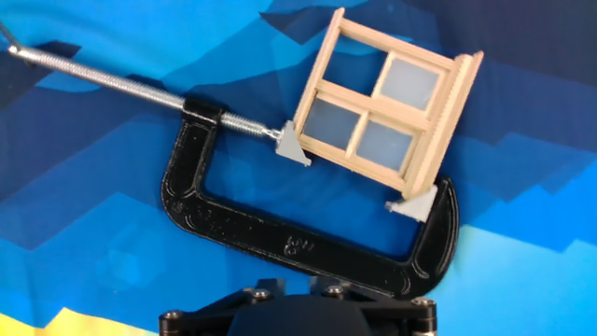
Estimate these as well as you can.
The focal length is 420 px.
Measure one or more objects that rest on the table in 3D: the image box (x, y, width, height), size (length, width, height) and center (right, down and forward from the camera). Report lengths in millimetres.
small wooden window frame: [294, 7, 189, 192], [149, 149, 28], [81, -65, 418] mm

